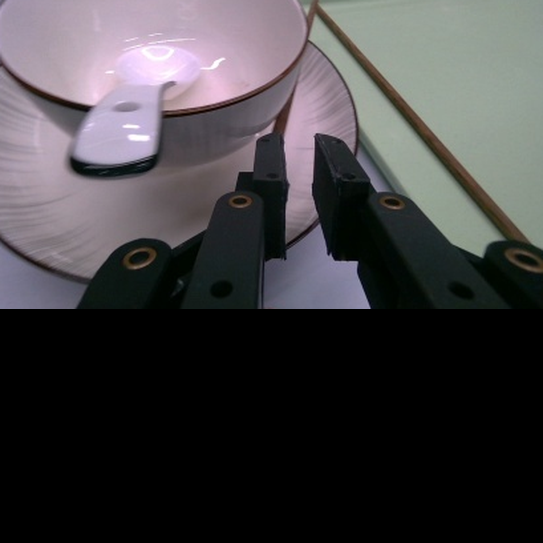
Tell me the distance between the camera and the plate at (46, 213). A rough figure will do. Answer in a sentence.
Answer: The distance from the camera to the plate at (46, 213) comes out to 0.13m.
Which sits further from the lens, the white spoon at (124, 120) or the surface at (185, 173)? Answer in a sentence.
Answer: Between the surface at (185, 173) and the white spoon at (124, 120), the one lying at greater depth is the surface at (185, 173).
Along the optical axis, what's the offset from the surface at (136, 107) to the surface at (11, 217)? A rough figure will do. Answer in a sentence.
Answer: From the camera, the surface at (11, 217) is more distant than the surface at (136, 107) by 0.04m.
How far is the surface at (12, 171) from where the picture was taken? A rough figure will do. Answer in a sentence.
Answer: The range from the camera to the surface at (12, 171) is 0.13m.
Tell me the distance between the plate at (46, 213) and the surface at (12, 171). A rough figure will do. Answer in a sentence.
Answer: A straight line from the plate at (46, 213) to the surface at (12, 171) would be 0.03m long.
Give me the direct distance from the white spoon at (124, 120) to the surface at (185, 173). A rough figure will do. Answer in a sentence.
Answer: The surface at (185, 173) lies at a distance from the white spoon at (124, 120) of about 0.09m.
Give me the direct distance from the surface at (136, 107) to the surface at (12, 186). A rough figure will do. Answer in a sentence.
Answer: Going straight from the surface at (136, 107) to the surface at (12, 186) covers 0.10m.
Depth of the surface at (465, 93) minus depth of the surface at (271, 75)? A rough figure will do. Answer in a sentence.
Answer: Relative to the camera, the surface at (465, 93) is deeper than the surface at (271, 75) by 0.07m.
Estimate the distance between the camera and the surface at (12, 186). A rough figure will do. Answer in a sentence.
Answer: The picture puts the surface at (12, 186) at a depth of 0.13m.
